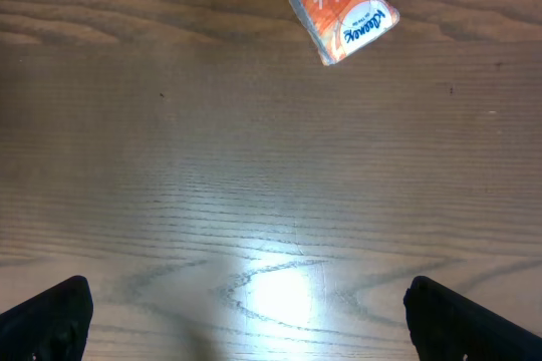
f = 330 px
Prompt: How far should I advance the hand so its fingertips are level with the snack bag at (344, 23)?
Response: approximately 6.5 inches

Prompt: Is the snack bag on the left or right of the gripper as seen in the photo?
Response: right

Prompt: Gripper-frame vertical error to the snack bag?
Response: up 2.8 inches

